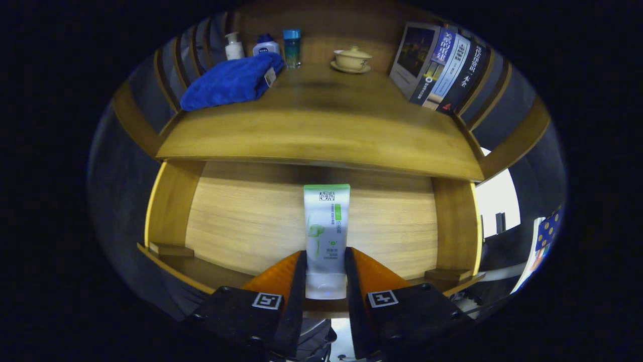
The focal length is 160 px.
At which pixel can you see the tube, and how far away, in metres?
[326,236], 0.141 metres

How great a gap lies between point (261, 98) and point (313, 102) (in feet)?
0.305

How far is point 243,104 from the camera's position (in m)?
0.218

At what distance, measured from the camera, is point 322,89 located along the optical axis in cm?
24.8

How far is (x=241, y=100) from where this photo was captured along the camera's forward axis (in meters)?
0.217

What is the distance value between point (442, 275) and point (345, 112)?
1.049 feet

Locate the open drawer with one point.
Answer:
(241, 221)

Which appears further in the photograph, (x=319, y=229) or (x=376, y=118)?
(x=376, y=118)

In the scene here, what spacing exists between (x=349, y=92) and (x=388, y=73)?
21.4cm

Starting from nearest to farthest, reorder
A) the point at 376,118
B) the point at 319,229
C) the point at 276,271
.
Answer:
1. the point at 276,271
2. the point at 319,229
3. the point at 376,118

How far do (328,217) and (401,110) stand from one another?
235 mm

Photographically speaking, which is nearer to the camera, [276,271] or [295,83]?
[276,271]

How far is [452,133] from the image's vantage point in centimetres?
21.5

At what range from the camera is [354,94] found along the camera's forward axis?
244 millimetres

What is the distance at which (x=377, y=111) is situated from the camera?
0.222 metres

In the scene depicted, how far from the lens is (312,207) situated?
0.474 feet

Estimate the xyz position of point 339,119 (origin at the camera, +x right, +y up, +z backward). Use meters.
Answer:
(0.019, 0.107, -0.209)

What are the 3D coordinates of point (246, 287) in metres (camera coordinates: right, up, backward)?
(-0.050, -0.072, -0.077)

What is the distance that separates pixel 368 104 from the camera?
0.758ft
